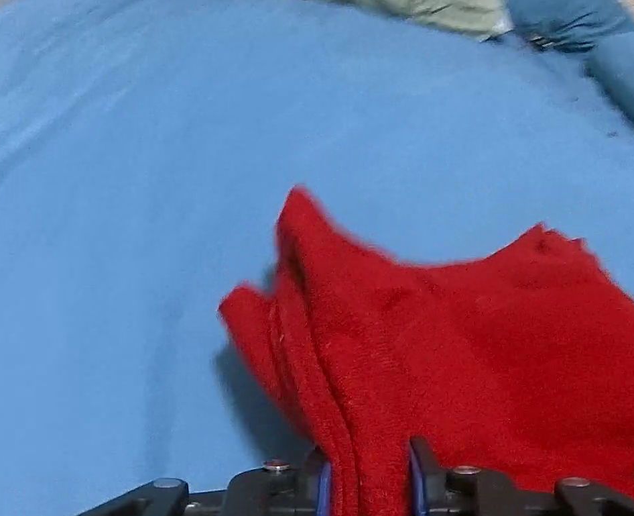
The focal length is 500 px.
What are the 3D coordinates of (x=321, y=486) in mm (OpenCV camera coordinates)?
(0, 52, 106)

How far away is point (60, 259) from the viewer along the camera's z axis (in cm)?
25.9

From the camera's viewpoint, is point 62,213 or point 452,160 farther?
point 452,160

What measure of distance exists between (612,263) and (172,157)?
37.9 cm

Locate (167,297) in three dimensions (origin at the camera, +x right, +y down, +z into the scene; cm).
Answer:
(-7.9, 1.9, 25.6)

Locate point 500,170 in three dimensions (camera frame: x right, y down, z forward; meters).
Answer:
(0.181, -0.092, 0.474)

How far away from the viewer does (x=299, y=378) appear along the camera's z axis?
160 mm

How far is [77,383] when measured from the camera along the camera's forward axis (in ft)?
0.668

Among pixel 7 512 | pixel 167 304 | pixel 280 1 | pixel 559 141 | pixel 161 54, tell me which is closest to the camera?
pixel 7 512

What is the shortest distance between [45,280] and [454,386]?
0.215 metres

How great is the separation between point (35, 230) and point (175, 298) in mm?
107

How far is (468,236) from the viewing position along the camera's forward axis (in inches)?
14.44

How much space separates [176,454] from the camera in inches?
7.48

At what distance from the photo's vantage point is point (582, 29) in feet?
3.661

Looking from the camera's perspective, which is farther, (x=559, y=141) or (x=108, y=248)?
(x=559, y=141)

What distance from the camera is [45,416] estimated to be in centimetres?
18.7

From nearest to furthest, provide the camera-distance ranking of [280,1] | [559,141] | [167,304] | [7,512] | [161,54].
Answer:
[7,512]
[167,304]
[161,54]
[559,141]
[280,1]

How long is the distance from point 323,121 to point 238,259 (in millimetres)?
219

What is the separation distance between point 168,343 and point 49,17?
1.956 ft

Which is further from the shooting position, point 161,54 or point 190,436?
point 161,54

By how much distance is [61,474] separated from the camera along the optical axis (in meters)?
0.170

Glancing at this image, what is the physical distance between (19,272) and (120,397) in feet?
0.341

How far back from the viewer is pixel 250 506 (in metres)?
0.085
